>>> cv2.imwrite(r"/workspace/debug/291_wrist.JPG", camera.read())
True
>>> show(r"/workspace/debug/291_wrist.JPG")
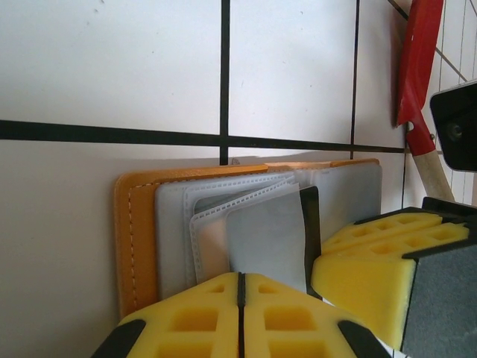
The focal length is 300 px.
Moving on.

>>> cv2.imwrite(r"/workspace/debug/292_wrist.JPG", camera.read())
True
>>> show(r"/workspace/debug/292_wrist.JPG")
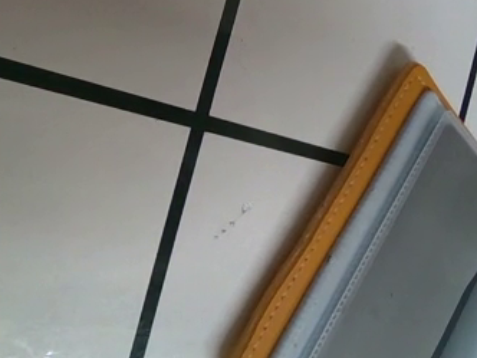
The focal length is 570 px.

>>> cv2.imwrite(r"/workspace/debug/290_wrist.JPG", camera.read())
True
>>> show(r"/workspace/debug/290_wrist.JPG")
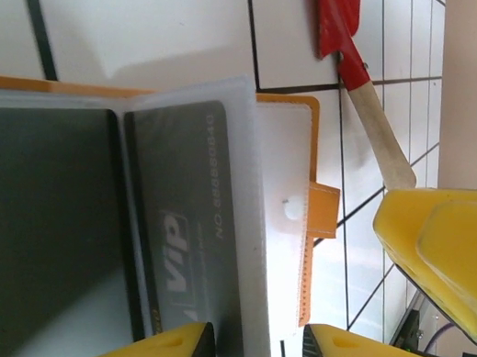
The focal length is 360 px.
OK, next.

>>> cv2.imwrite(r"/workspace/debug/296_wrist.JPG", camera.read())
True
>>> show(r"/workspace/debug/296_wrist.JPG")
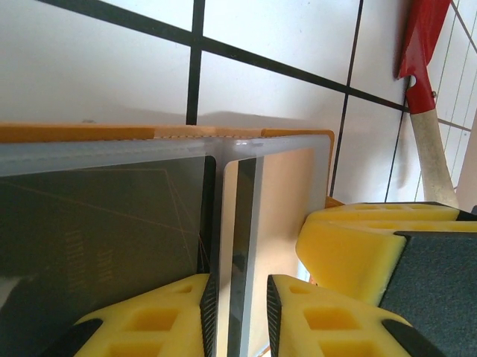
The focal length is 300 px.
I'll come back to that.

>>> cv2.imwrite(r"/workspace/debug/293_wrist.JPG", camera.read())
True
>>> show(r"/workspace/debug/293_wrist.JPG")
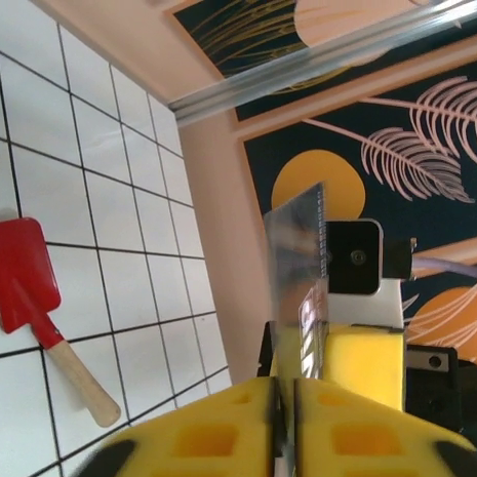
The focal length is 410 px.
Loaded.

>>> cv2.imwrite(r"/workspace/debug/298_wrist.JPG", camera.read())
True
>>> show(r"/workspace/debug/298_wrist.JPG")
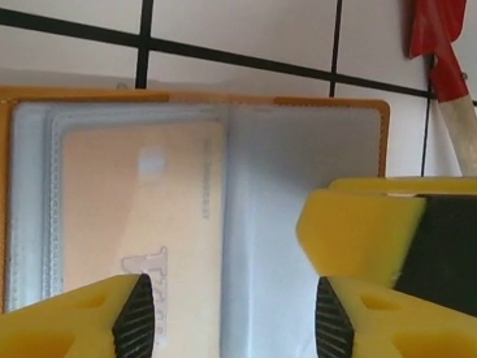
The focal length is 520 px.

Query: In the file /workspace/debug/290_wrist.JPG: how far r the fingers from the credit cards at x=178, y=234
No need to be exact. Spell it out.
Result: thirty-six millimetres
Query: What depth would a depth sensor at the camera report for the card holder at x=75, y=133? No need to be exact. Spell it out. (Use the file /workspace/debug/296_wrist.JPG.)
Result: sixty-three millimetres
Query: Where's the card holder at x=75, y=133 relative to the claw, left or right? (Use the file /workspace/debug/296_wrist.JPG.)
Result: left
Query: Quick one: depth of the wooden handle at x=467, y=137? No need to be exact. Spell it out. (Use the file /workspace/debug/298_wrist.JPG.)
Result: two hundred eighty-two millimetres
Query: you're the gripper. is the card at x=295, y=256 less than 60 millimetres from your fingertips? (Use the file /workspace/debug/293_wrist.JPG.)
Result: yes
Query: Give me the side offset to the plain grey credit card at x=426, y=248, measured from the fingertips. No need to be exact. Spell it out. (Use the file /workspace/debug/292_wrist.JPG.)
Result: right by fifty-nine millimetres
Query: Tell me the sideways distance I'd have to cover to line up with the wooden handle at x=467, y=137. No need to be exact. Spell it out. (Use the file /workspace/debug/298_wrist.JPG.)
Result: right by one hundred twenty-nine millimetres
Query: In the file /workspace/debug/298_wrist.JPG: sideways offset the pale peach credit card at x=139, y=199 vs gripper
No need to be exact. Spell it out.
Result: left by twenty-six millimetres
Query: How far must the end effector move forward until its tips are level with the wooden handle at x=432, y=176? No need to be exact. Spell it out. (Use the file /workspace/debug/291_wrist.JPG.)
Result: one hundred forty-one millimetres
